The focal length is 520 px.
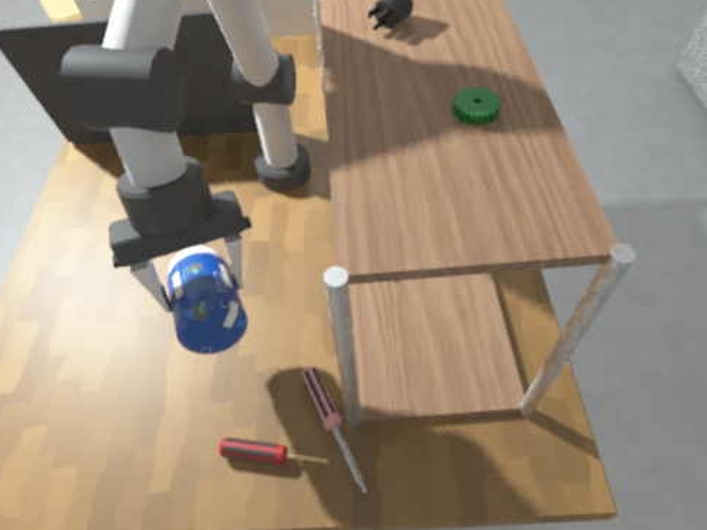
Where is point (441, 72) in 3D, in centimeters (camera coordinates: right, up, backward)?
(7.7, 16.7, -45.2)

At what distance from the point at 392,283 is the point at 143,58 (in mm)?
388

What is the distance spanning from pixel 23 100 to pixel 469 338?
2078mm

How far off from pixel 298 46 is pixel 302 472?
2.561 ft

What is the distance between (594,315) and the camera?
0.380 metres

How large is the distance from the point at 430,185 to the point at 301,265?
341mm

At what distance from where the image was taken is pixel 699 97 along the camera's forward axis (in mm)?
1787

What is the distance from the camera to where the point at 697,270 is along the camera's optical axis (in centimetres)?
138.2

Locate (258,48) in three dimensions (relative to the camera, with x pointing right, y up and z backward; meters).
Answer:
(-0.105, 0.238, -0.568)

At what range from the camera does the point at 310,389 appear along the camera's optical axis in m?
0.567

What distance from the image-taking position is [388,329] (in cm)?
61.2

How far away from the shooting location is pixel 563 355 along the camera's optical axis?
0.434 meters

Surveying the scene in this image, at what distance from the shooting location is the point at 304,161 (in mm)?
752

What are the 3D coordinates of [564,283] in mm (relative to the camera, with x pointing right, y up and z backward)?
(558, -50, -1377)

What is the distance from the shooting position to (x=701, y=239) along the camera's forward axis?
4.729 feet

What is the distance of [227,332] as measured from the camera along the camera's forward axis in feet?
1.572

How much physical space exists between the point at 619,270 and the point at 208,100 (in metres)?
0.648

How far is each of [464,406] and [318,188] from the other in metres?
0.379
